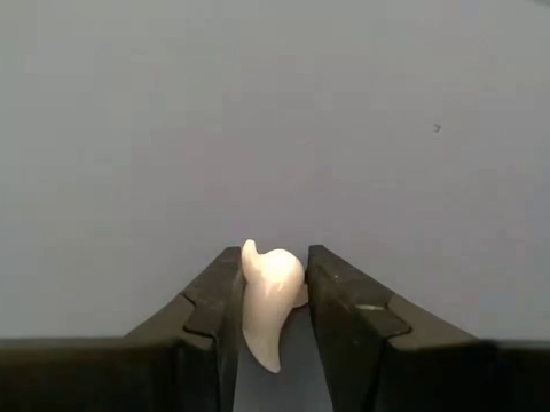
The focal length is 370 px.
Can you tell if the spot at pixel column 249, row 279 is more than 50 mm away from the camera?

Yep

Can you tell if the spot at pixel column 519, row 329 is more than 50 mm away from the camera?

Yep

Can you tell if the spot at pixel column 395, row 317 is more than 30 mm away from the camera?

Yep

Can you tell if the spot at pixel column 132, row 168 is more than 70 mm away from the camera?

Yep

